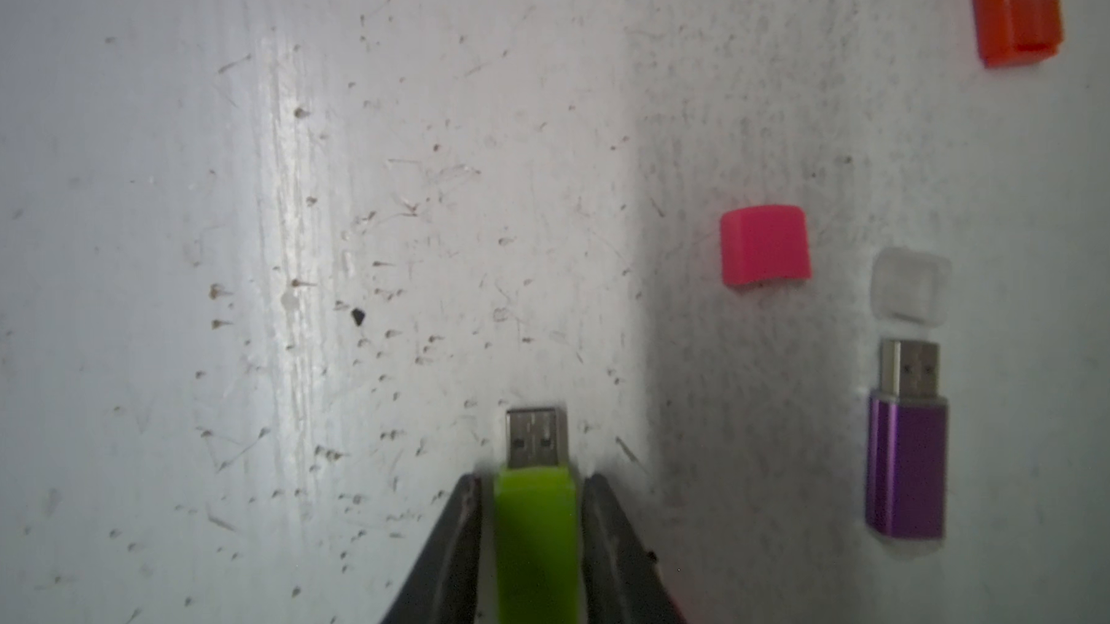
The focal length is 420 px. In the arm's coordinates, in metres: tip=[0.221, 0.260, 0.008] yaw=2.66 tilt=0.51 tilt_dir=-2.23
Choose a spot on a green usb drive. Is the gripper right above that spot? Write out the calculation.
Green usb drive: pixel (537, 534)
Going straight down, the gripper lands at: (535, 498)
Gap right in the picture ≈ 0.000 m
Gap up in the picture ≈ -0.006 m
Picture right, in the arm's axes = (cos(yaw), sin(yaw)) = (cos(2.66), sin(2.66)) = (-0.886, 0.463)
Picture up, in the arm's axes = (-sin(yaw), cos(yaw)) = (-0.463, -0.886)
Move = gap right · picture right + gap up · picture up = 0.000 · (-0.886, 0.463) + (-0.006) · (-0.463, -0.886) = (0.003, 0.005) m
New position = tip + move = (0.221, 0.260) + (0.003, 0.005) = (0.224, 0.265) m
Distance to move = √(0.003² + 0.005²) = 0.006 m
Lined up (within 0.02 m)? 0.006 < 0.02, so yes
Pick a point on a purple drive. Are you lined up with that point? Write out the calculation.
Purple drive: pixel (906, 465)
Going straight down, the gripper lands at: (535, 498)
Gap right in the picture ≈ 0.090 m
Gap up in the picture ≈ 0.005 m
Picture right, in the arm's axes = (cos(yaw), sin(yaw)) = (cos(2.66), sin(2.66)) = (-0.886, 0.463)
Picture up, in the arm's axes = (-sin(yaw), cos(yaw)) = (-0.463, -0.886)
Move = gap right · picture right + gap up · picture up = 0.090 · (-0.886, 0.463) + 0.005 · (-0.463, -0.886) = (-0.082, 0.037) m
New position = tip + move = (0.221, 0.260) + (-0.082, 0.037) = (0.139, 0.297) m
Distance to move = √((-0.082)² + 0.037²) = 0.090 m
Lined up (within 0.02 m)? 0.090 ≥ 0.02, so no
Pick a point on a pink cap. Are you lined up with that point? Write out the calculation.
Pink cap: pixel (766, 246)
Going straight down, the gripper lands at: (535, 498)
Gap right in the picture ≈ 0.053 m
Gap up in the picture ≈ 0.054 m
Picture right, in the arm's axes = (cos(yaw), sin(yaw)) = (cos(2.66), sin(2.66)) = (-0.886, 0.463)
Picture up, in the arm's axes = (-sin(yaw), cos(yaw)) = (-0.463, -0.886)
Move = gap right · picture right + gap up · picture up = 0.053 · (-0.886, 0.463) + 0.054 · (-0.463, -0.886) = (-0.072, -0.023) m
New position = tip + move = (0.221, 0.260) + (-0.072, -0.023) = (0.149, 0.237) m
Distance to move = √((-0.072)² + (-0.023)²) = 0.076 m
Lined up (within 0.02 m)? 0.076 ≥ 0.02, so no
